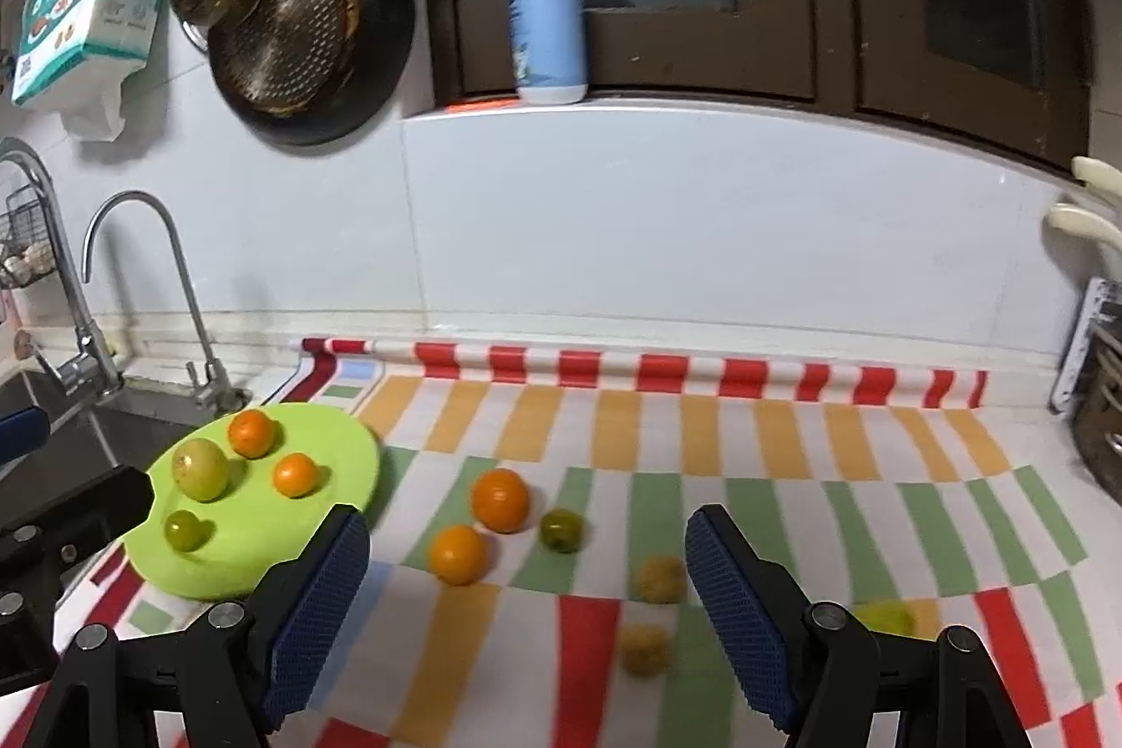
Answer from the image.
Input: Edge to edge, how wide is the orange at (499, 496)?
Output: About 3.7 cm across.
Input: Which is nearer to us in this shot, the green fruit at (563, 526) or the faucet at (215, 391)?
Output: That's the green fruit.
